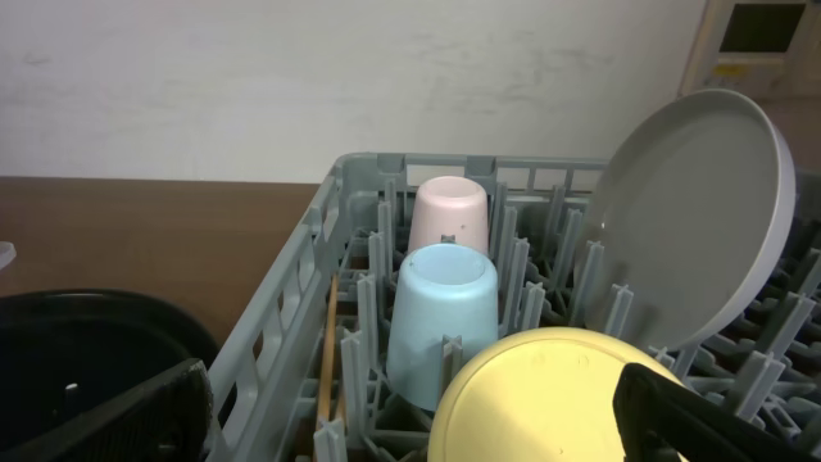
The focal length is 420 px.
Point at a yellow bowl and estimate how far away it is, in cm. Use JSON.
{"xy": [552, 398], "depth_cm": 18.2}
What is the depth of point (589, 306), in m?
0.339
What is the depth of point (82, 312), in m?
0.366
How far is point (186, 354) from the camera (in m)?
0.327
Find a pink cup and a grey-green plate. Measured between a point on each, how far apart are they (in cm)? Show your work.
Pink cup: at (449, 212), depth ~ 33.1 cm
Grey-green plate: at (693, 212), depth ~ 27.7 cm
Offset across the image ~ 15.9 cm
Depth offset = 33.1 - 27.7 = 5.4 cm
Straight-line distance = sqrt(offset across the image**2 + depth offset**2) = sqrt(15.9**2 + 5.4**2) = 16.8 cm
